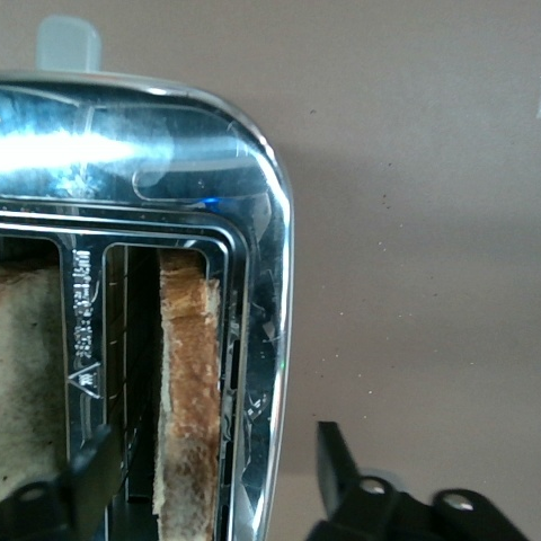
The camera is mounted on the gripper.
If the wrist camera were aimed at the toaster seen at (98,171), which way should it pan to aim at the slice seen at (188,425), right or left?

right

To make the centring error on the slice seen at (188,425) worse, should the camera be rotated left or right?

right

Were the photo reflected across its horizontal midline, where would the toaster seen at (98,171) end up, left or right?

left

